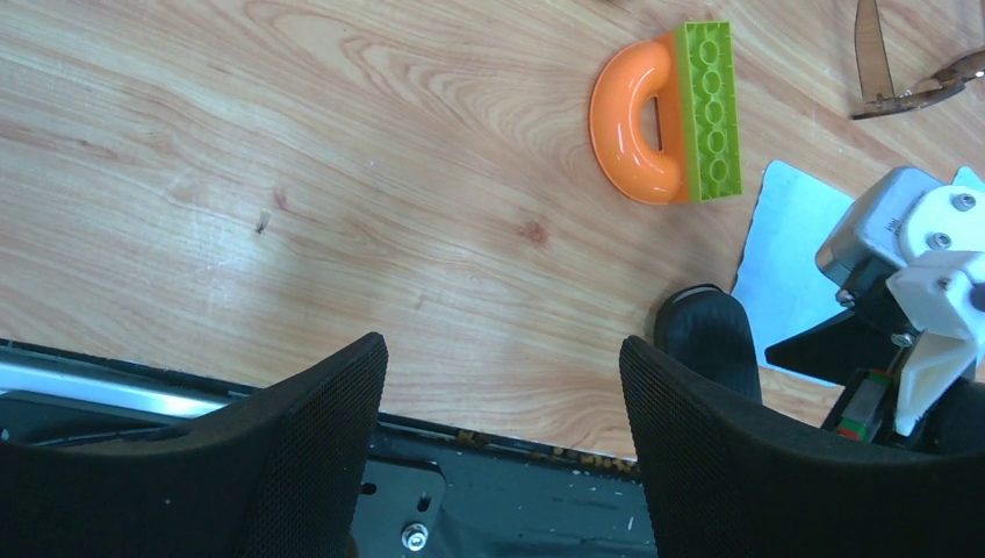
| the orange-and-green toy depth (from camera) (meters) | 0.28 |
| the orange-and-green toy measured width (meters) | 0.09 |
